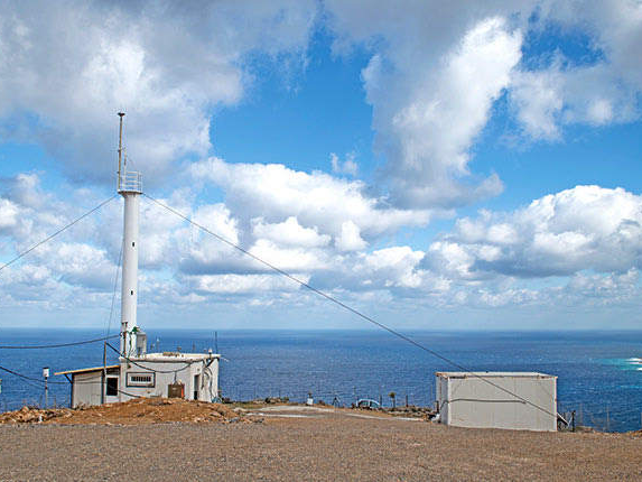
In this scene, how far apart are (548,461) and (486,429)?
6.57 meters

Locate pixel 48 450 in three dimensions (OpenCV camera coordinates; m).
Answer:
(-6.69, 5.14, 13.72)

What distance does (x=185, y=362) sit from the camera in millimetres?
26312

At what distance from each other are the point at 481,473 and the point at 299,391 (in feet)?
186

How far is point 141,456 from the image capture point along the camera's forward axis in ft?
43.5

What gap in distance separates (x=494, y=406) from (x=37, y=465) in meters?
15.6

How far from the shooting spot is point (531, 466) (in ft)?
44.9

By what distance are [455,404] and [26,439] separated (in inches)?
574

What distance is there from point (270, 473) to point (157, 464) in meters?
2.61

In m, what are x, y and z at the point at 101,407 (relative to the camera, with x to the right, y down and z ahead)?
(-8.43, 6.40, 21.51)

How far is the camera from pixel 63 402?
54.2 metres

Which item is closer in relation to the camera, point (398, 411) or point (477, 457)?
point (477, 457)

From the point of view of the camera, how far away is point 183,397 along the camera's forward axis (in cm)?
2589

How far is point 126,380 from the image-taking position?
85.8 feet

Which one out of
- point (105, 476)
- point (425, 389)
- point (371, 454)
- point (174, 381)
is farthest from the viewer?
point (425, 389)

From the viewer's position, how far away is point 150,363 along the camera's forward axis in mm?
26258

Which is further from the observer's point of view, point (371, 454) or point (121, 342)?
point (121, 342)

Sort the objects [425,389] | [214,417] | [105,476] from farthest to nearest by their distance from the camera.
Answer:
[425,389]
[214,417]
[105,476]

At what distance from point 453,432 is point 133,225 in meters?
20.3

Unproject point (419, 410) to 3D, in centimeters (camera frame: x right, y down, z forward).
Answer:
(593, 1027, 3469)

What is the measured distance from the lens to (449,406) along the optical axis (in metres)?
21.7

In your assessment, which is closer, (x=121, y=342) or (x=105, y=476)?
(x=105, y=476)

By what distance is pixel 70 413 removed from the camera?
20281 mm
